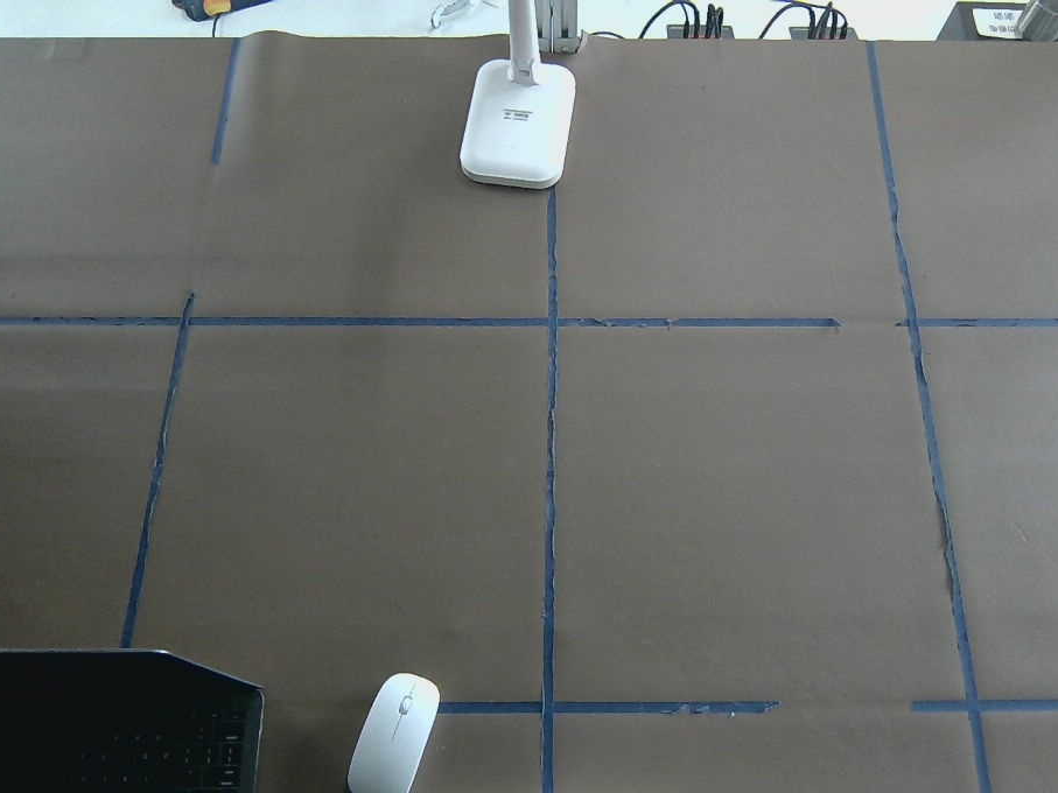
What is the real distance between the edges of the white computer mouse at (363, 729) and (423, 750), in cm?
5.7
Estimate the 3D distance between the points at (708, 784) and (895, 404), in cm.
42.8
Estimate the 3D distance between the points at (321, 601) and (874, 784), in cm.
54.1
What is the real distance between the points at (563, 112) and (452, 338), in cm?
31.9
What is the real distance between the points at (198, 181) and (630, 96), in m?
0.528
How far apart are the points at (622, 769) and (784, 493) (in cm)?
31.0
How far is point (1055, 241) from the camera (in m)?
0.939
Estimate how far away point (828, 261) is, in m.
0.932
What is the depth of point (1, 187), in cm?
94.8
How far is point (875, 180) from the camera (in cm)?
97.4
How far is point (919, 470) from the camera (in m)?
0.840
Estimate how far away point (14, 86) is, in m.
1.002
